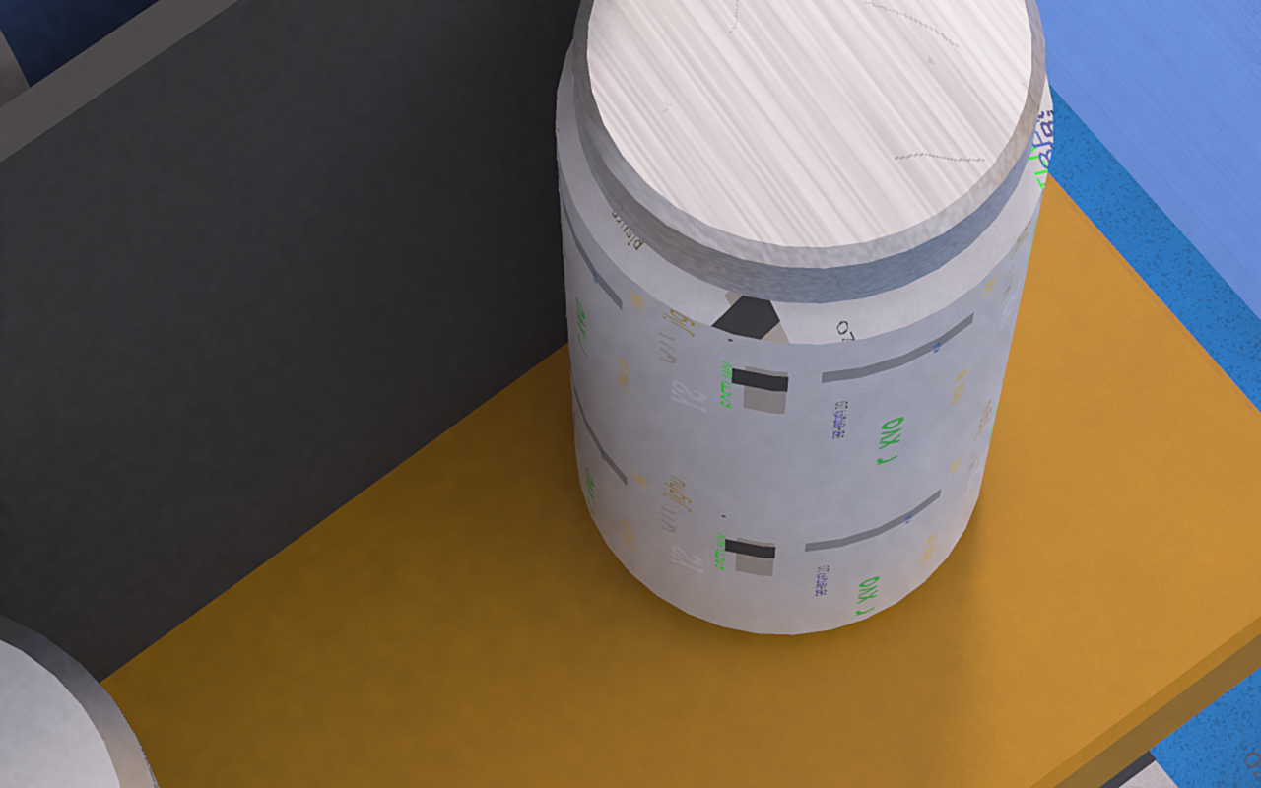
distance from camera to the jar near 794,287 (centimetres)? Answer: 47.4 centimetres
what is distance between the surface at 654,659 and the surface at 165,447
Measure in centimetres. Answer: 9.8 centimetres
Which is at less depth: the surface at 1250,163 or the surface at 165,447? Answer: the surface at 165,447
Could you estimate how far the surface at 654,659 is from the camera (centimetres)? Answer: 59.6 centimetres
So how far is the surface at 272,166 from the jar near 794,287 (centimetres)? Answer: 7.4 centimetres
What's the additional depth of the surface at 249,630 compared with the surface at 1010,82 (centimetres)? Answer: 12.2 centimetres
Compute the depth of the surface at 44,415 in camera coordinates. Measure in centimetres. Answer: 50.5 centimetres
Estimate depth: the surface at 272,166. Measure in centimetres. Answer: 49.3 centimetres
